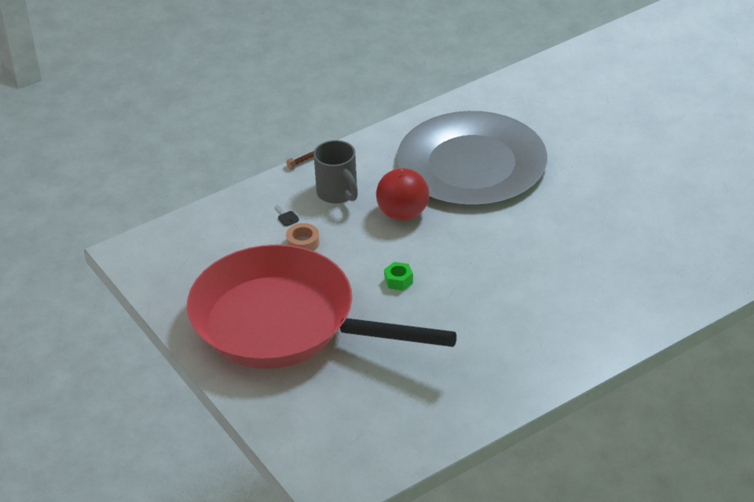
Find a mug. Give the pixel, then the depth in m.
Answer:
(335, 172), 2.596 m

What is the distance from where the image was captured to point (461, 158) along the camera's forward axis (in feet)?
8.88

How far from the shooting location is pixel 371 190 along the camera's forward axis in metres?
2.66

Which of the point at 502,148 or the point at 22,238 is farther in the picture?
the point at 22,238

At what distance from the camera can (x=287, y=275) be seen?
2505mm

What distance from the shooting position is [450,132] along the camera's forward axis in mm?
2752

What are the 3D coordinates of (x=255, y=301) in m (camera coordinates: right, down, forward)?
(-0.180, 0.075, 2.468)

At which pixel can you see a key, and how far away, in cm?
(287, 216), 261.2 cm

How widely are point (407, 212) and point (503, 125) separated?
0.29 m

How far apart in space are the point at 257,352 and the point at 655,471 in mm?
1043

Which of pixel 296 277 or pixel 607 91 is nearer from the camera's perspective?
pixel 296 277

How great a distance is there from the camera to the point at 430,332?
7.593ft

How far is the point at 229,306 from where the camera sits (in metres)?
2.46

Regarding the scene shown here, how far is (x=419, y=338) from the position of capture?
232.0 centimetres

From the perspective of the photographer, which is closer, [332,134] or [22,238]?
[22,238]

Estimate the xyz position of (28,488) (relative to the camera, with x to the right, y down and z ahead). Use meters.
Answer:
(-0.656, 0.448, 3.141)

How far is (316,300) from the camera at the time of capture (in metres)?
2.46

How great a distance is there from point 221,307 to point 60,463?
87.6cm

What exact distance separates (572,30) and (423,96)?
46.5 centimetres
